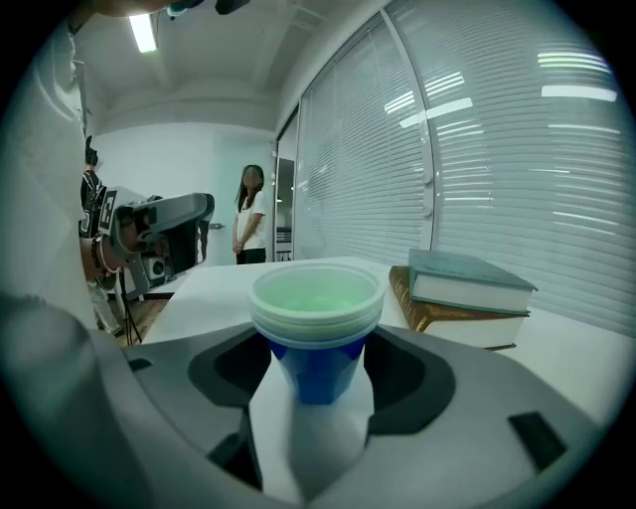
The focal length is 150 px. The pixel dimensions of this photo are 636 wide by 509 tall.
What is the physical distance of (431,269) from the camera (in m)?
0.15

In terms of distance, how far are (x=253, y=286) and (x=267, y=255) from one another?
7.065ft

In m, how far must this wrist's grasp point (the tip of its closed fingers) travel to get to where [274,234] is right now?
2.12

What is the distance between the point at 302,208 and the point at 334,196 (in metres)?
0.41

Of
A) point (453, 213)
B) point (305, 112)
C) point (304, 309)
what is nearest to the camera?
point (304, 309)

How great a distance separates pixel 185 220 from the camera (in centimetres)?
13.8

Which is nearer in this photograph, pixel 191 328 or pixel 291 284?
pixel 291 284

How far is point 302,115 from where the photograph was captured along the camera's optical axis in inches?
44.33

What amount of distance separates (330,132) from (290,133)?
1.30m

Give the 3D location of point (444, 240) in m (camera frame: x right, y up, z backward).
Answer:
(0.361, 0.033, -0.357)

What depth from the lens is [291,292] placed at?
3.59 inches

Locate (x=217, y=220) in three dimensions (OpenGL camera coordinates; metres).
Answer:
(-1.326, 0.407, -1.708)

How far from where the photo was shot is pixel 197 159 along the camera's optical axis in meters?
1.46

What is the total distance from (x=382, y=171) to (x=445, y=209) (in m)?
0.29

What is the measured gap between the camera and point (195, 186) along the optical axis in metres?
1.51

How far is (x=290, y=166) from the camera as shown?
6.645 ft

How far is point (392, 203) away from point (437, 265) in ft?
1.34

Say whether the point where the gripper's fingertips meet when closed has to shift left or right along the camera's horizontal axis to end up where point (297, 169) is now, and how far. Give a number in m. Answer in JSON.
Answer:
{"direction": "left", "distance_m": 0.183}

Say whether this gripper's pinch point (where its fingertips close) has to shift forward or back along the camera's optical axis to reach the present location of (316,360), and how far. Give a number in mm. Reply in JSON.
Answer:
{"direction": "back", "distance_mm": 48}

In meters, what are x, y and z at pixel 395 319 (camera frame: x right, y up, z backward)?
(0.110, -0.099, -0.193)

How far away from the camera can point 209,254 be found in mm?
1713

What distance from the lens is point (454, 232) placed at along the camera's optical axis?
329 mm

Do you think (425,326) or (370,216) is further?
(370,216)

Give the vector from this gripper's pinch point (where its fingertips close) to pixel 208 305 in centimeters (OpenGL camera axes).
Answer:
(-16.9, -3.3, -9.2)

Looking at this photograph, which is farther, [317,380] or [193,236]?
[193,236]

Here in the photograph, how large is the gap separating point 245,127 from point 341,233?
7.404 ft

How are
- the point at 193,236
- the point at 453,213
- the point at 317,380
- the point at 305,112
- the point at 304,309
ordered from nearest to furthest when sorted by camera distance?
the point at 317,380 → the point at 304,309 → the point at 193,236 → the point at 453,213 → the point at 305,112
